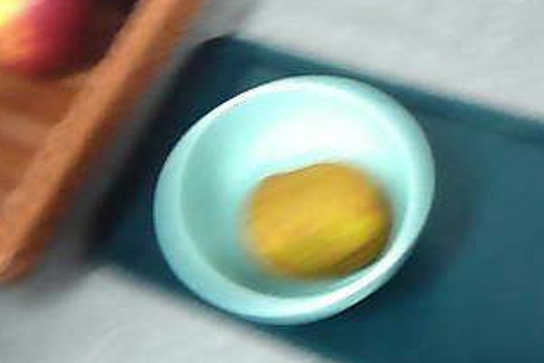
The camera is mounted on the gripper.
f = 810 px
width across the bowl:
13 cm.
camera depth of the bowl:
41 cm.
